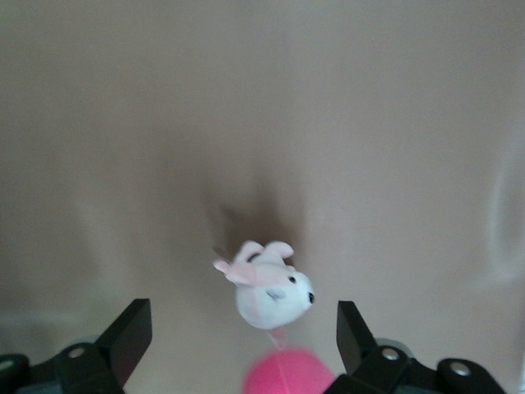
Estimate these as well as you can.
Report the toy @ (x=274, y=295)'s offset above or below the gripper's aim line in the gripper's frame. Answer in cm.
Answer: Go 11.1 cm down.
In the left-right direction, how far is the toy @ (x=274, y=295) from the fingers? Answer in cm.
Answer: Just about 2.4 cm to the right.
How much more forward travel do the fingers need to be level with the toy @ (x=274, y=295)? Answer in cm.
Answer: Roughly 31.2 cm ahead of the tips.
